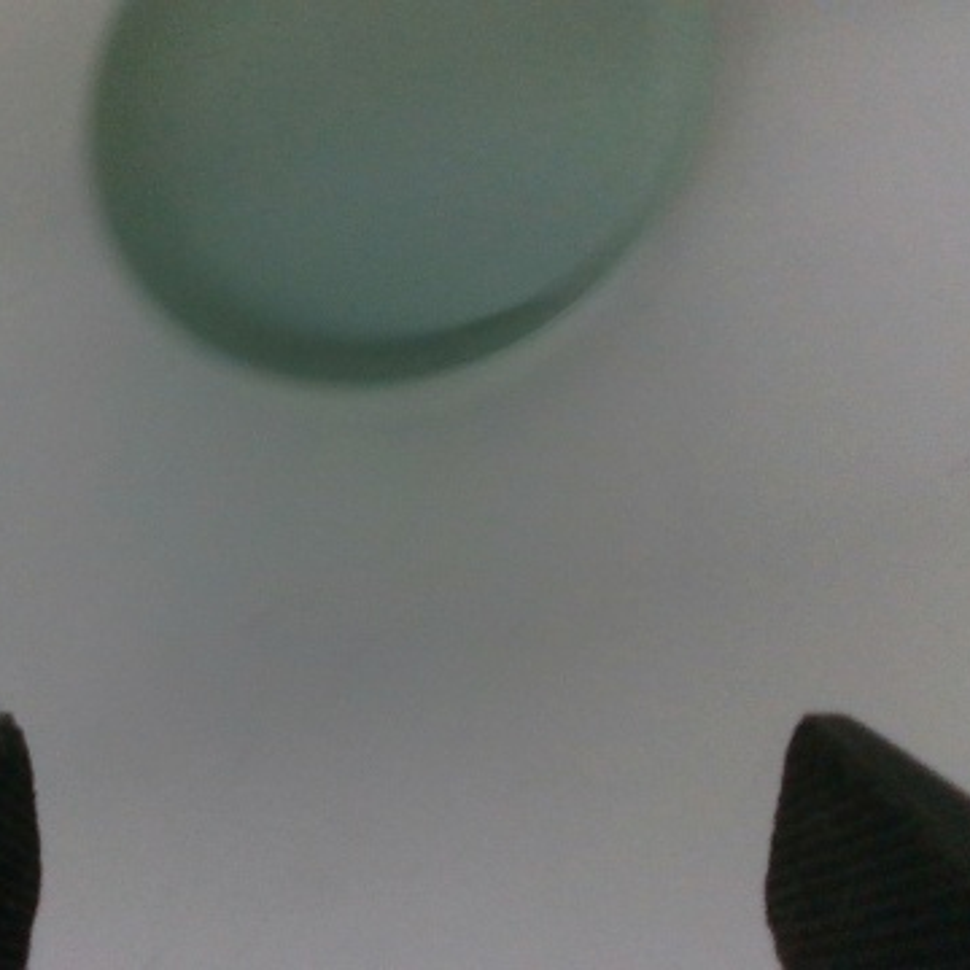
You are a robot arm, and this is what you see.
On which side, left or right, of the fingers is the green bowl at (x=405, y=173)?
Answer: right
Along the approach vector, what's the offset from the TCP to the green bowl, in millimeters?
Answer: 279
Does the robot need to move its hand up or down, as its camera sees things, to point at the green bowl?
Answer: up
